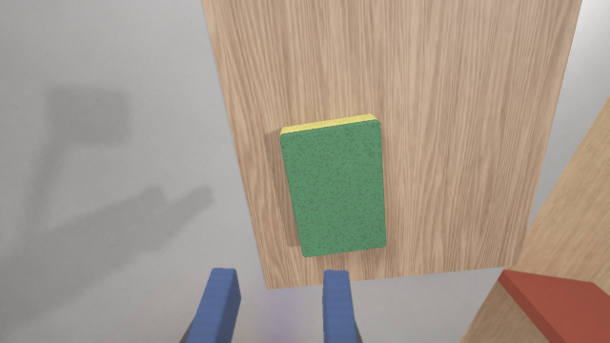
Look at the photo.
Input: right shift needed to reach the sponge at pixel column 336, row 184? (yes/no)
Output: Yes
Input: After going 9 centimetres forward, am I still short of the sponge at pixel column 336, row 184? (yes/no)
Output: Yes
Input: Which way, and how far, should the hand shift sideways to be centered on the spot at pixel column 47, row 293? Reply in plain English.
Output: I need to move sideways to line up with the spot at pixel column 47, row 293, and the move is 10.3 inches to the left.
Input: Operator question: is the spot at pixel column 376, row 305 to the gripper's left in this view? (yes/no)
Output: No
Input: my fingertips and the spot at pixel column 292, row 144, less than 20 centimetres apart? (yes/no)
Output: Yes
